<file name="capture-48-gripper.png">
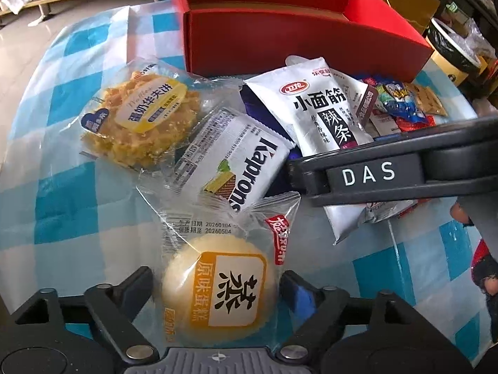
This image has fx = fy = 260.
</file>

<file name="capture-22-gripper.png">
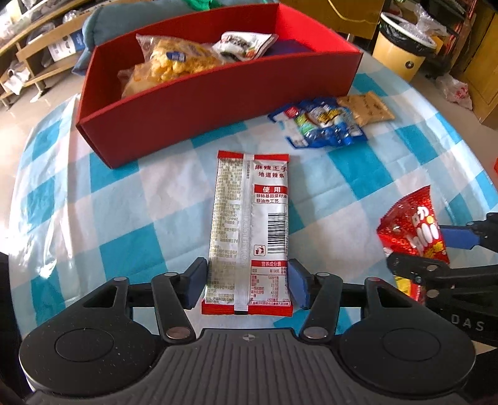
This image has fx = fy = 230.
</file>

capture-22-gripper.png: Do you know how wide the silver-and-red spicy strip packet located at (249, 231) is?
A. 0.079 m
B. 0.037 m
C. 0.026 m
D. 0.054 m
D. 0.054 m

